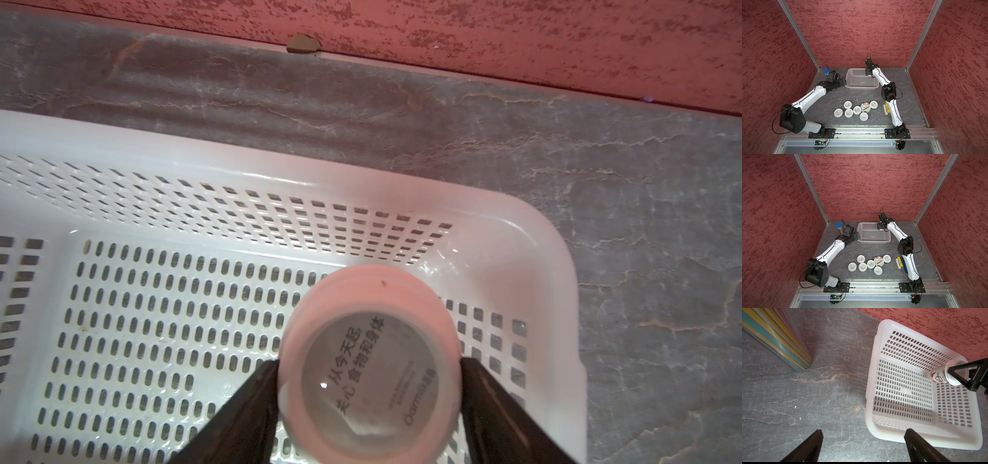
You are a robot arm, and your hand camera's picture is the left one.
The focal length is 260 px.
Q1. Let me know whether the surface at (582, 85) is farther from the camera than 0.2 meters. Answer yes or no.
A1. yes

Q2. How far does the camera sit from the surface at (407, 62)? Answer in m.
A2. about 0.258 meters

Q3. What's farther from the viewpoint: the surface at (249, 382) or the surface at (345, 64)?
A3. the surface at (345, 64)

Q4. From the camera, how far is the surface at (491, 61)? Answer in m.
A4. about 0.245 meters

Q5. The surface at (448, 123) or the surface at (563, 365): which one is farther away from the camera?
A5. the surface at (448, 123)

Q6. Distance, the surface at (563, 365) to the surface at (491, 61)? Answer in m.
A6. about 0.245 meters

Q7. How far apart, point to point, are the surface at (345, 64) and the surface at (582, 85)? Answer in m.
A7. about 0.236 meters

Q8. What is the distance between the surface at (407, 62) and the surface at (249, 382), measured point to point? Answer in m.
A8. about 0.276 meters

